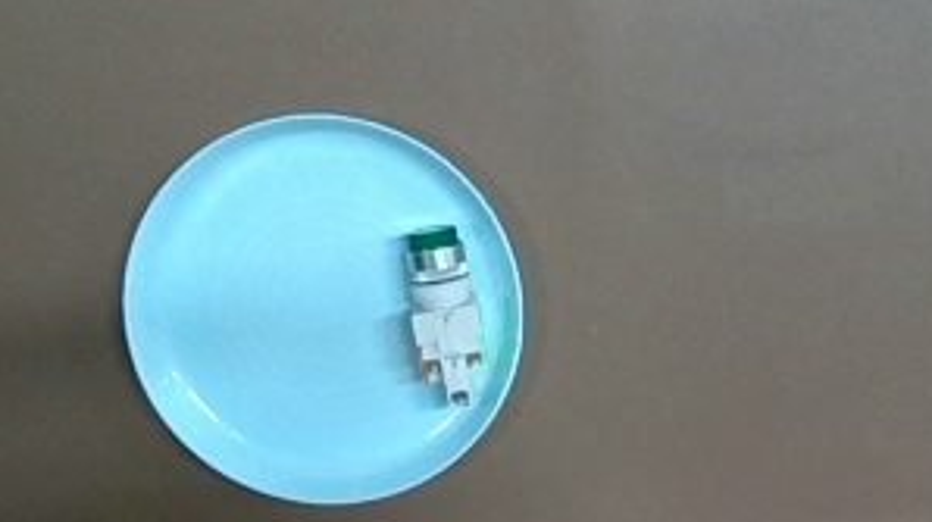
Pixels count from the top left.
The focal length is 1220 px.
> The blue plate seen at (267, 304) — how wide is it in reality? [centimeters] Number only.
18.5
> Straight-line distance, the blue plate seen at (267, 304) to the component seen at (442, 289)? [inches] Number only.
3.6
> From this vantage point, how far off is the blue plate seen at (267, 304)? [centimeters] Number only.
57.1
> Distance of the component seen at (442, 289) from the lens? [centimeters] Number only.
54.1
